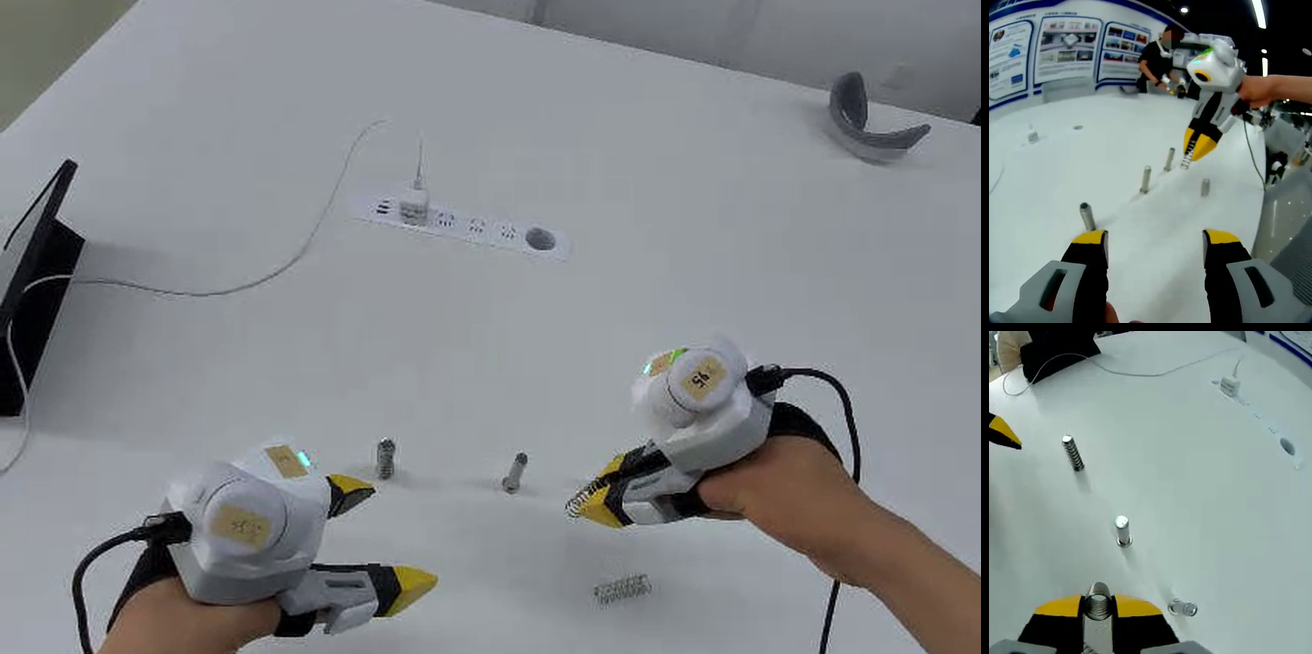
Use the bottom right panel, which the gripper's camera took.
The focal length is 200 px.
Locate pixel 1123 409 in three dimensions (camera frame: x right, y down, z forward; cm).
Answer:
(-4.1, -14.8, 33.0)

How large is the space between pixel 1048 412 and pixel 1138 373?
22.7 centimetres

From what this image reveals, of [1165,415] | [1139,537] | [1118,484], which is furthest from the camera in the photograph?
[1165,415]

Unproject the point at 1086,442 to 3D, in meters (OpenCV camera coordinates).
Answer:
(-0.096, -0.077, 0.286)

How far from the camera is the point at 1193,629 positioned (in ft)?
0.568

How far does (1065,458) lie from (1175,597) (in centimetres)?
23.8

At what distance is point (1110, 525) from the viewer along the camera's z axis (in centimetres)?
22.4

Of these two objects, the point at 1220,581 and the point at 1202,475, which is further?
the point at 1202,475

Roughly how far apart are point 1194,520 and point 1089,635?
0.175 m

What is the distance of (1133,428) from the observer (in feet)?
0.997

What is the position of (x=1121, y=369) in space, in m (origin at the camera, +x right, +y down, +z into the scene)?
(-0.051, -0.299, 0.414)

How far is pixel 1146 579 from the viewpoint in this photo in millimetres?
197

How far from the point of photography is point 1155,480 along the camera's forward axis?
258 mm

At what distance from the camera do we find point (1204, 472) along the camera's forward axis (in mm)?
270

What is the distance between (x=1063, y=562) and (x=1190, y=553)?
0.469 feet

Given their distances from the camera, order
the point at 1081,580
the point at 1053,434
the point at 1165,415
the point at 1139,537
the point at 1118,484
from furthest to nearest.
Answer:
1. the point at 1165,415
2. the point at 1053,434
3. the point at 1118,484
4. the point at 1139,537
5. the point at 1081,580

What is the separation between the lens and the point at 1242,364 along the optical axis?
501 millimetres

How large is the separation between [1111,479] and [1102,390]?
22.7 centimetres

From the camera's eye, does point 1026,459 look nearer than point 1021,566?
No

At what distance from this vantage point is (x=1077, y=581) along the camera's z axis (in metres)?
0.188

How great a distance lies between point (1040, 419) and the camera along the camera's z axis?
12.45 inches

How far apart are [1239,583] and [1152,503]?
0.146 metres

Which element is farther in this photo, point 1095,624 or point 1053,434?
point 1053,434
